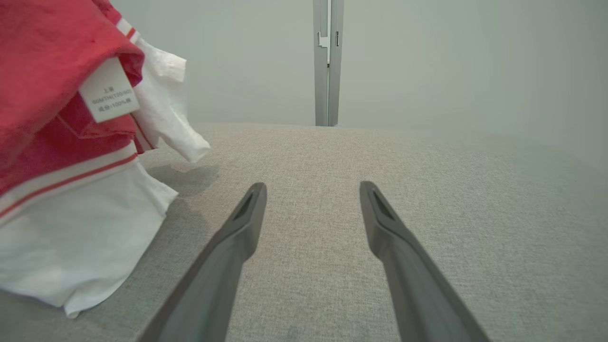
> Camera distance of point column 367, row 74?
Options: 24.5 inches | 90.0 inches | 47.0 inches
24.5 inches
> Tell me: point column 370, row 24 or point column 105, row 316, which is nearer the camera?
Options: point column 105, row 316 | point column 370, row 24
point column 105, row 316
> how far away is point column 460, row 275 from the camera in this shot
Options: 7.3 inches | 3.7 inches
7.3 inches
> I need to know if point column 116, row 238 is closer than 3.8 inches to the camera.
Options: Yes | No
No
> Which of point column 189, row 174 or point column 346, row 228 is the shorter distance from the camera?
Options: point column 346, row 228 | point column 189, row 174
point column 346, row 228
